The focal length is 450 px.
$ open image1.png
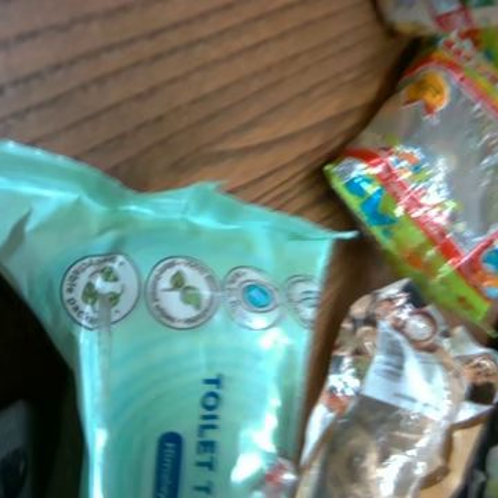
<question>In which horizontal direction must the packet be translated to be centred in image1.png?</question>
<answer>left</answer>
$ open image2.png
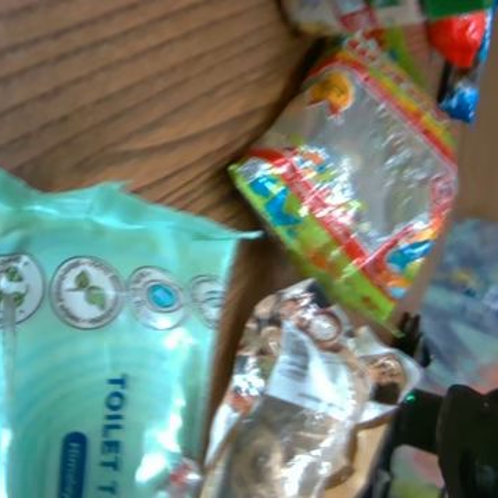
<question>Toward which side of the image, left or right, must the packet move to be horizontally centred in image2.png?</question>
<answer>left</answer>
